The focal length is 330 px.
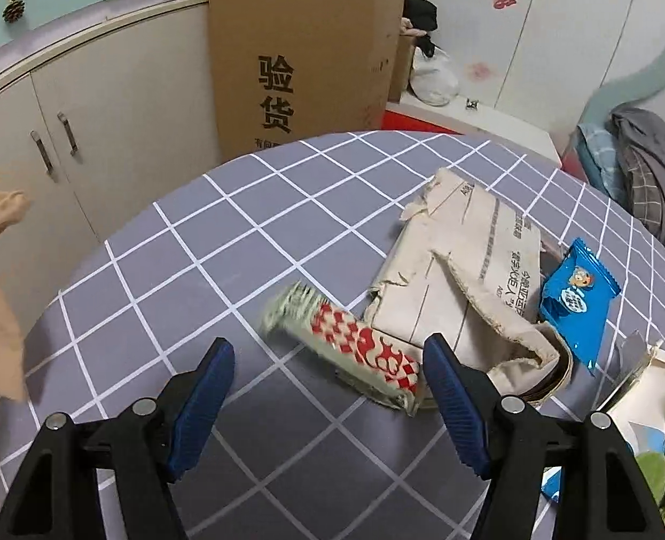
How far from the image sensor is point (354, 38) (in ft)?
1.93

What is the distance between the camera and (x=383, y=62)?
0.74 metres

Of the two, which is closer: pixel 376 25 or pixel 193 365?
pixel 193 365

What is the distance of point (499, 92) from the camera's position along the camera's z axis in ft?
3.61

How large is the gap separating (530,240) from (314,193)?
134 mm

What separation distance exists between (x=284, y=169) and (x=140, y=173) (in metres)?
0.73

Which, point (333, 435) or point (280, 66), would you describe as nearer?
point (333, 435)

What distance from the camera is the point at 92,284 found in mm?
140

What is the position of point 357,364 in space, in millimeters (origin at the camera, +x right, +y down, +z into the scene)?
(9, 34, 117)

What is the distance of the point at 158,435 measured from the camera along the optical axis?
0.217ft

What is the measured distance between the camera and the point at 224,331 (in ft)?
0.45

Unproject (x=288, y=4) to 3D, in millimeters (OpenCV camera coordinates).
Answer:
(-97, -593, 556)

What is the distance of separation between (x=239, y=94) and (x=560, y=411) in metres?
0.95

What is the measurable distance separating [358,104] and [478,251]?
689mm

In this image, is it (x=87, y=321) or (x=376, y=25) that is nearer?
(x=87, y=321)

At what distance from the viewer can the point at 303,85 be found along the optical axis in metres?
0.72

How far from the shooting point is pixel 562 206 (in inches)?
8.70

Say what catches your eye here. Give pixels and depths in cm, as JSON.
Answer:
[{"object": "red-and-white wrapper", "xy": [354, 348], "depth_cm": 12.0}, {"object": "tall cardboard box", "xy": [300, 50], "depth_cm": 64.6}, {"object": "table", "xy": [199, 268], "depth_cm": 15.4}, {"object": "torn paper package", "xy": [465, 268], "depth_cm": 14.6}, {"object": "blue snack packet", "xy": [578, 294], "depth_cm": 14.4}]
